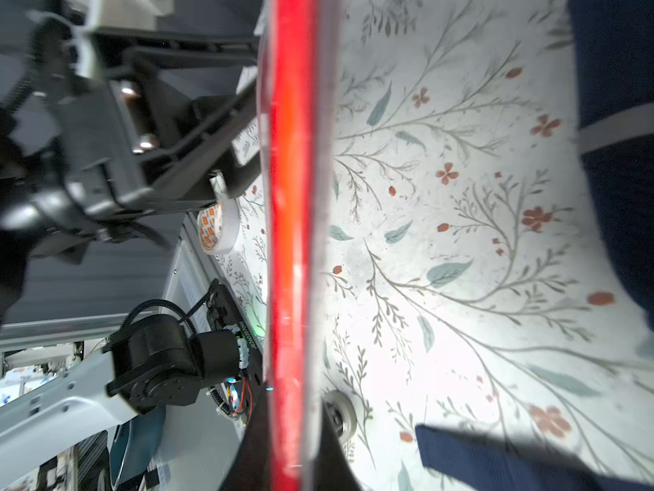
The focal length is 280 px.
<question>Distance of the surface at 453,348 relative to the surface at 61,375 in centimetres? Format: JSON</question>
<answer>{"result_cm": 35.8}</answer>
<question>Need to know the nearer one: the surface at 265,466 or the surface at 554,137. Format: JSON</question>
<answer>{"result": "surface at 265,466"}</answer>
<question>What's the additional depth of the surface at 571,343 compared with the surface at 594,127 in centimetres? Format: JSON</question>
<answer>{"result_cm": 3.8}</answer>
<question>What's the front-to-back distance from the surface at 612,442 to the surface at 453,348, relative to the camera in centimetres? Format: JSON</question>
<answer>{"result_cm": 4.7}</answer>
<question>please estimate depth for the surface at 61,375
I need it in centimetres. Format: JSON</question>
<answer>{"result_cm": 24.7}</answer>
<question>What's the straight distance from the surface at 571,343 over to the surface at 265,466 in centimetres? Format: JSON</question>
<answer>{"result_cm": 17.6}</answer>
